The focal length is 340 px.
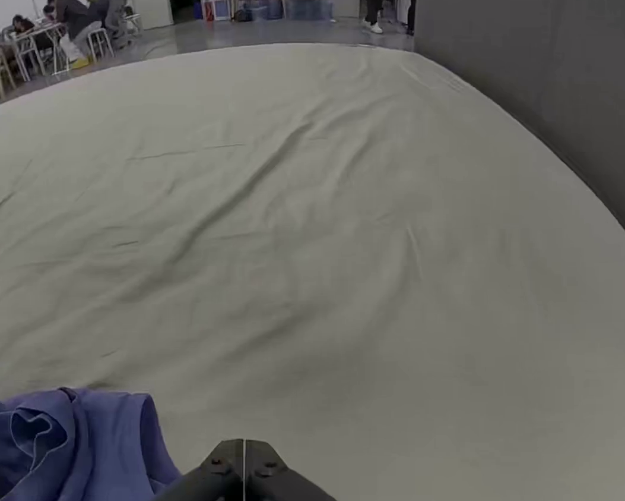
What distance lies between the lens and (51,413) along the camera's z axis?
12.7 cm

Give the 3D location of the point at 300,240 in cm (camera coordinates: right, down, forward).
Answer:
(-1.3, -1.0, 36.6)

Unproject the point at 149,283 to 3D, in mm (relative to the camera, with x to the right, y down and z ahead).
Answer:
(-162, 30, 310)

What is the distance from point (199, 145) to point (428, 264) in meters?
0.389

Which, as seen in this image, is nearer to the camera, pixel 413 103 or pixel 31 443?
pixel 31 443

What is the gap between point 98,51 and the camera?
369.1 cm

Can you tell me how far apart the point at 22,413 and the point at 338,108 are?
2.233 feet

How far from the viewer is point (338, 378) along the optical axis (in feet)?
0.850

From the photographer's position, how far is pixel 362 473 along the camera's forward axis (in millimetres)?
208

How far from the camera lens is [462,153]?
22.17 inches

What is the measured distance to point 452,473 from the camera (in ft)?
0.690

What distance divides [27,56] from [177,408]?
20.175 ft

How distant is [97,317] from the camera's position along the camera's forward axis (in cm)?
27.5

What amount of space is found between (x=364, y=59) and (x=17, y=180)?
1.005 meters

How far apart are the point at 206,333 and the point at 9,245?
345 millimetres

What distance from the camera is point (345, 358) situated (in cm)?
27.2

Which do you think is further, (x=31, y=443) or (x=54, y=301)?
(x=54, y=301)

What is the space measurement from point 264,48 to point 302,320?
43.83 inches

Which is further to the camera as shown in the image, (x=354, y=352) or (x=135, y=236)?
(x=135, y=236)

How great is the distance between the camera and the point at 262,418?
22.9 centimetres

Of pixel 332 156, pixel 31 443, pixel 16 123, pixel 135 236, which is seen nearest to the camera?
pixel 31 443

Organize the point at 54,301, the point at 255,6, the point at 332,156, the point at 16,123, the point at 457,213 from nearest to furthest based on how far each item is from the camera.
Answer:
the point at 54,301 < the point at 457,213 < the point at 332,156 < the point at 16,123 < the point at 255,6

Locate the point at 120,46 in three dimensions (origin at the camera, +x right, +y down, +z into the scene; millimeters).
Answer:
(-2723, -3339, 4117)
